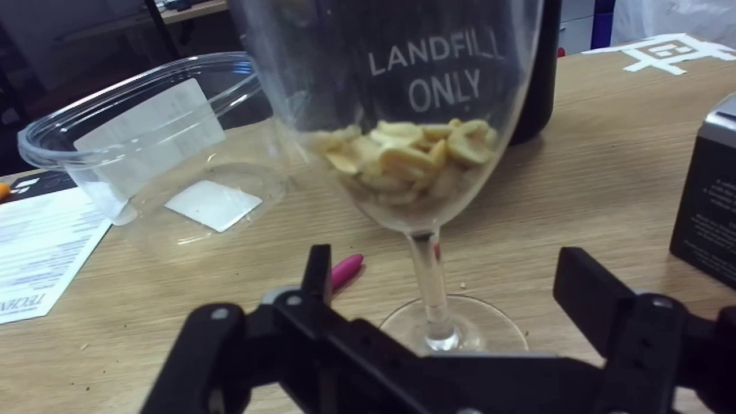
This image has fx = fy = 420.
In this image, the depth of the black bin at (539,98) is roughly thirty-three centimetres.
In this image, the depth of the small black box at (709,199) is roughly twenty centimetres.
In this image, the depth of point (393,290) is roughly twenty-six centimetres.
